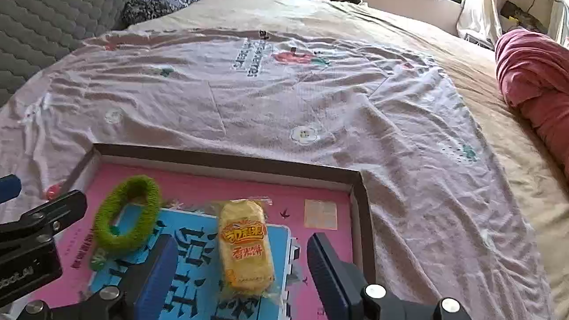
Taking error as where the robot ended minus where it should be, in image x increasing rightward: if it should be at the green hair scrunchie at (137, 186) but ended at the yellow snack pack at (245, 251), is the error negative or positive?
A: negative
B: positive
B
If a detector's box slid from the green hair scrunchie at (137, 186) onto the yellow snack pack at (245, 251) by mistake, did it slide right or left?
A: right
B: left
A
